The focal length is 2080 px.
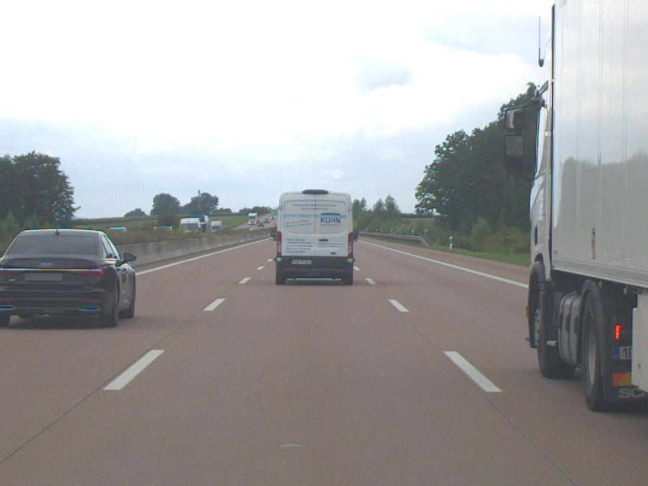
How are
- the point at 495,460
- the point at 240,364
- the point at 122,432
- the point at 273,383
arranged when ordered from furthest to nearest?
the point at 240,364 → the point at 273,383 → the point at 122,432 → the point at 495,460

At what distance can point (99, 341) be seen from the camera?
26391 mm

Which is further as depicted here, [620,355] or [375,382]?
[375,382]

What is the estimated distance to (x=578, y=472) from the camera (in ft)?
42.7

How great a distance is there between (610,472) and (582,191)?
6045 mm

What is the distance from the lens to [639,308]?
15.9 metres

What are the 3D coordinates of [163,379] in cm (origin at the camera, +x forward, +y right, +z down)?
(2037, -158, 132)

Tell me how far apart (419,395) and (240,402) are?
5.93ft

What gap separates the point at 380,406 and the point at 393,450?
11.0 feet

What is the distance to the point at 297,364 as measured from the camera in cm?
2250

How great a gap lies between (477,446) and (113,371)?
7.65 meters

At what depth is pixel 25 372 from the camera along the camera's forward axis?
2117 cm

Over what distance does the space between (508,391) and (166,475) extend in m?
7.09

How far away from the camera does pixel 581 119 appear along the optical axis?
1904 cm

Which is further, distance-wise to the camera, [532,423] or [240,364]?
[240,364]

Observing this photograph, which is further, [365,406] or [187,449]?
[365,406]

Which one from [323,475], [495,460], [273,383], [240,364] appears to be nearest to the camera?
[323,475]

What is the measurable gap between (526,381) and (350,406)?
3418 mm

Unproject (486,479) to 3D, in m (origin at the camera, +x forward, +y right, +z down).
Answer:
(12.54, 0.98, 1.42)

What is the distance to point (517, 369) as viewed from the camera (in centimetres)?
2203

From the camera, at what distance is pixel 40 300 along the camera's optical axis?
2765 centimetres

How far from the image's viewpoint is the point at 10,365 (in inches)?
873

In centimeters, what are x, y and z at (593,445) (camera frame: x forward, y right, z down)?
(1454, 189, 141)
